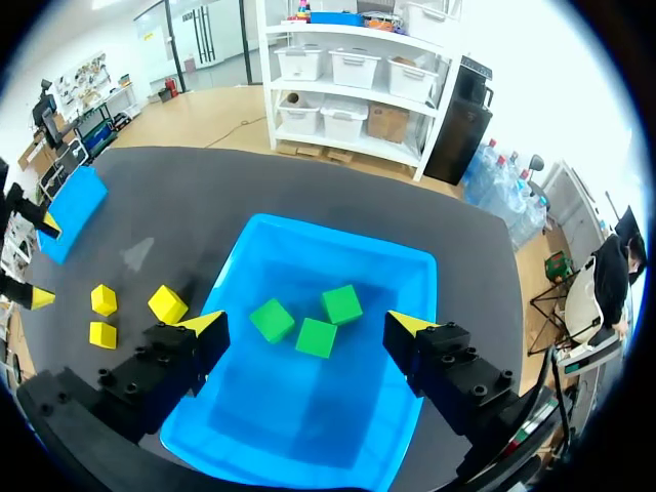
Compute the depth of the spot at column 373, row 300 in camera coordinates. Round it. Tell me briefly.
Maybe 21 cm.
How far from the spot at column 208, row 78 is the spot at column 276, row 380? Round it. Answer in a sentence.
It's about 394 cm.
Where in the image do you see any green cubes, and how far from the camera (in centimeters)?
column 340, row 303, 18 cm
